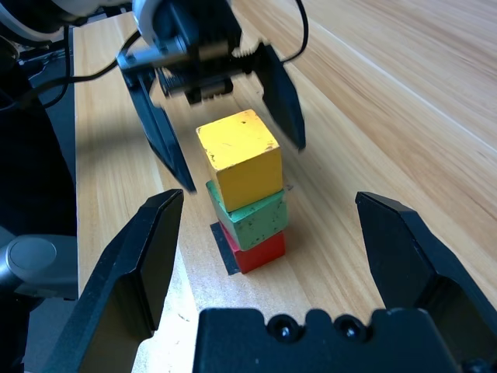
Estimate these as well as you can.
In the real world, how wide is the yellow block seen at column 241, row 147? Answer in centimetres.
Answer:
approx. 4.0 centimetres
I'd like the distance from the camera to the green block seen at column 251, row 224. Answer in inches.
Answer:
approx. 7.8 inches
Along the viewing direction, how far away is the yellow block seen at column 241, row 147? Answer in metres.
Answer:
approx. 0.175 metres
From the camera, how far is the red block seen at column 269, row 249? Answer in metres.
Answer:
approx. 0.231 metres
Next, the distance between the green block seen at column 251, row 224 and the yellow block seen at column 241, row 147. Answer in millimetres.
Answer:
approx. 53 millimetres
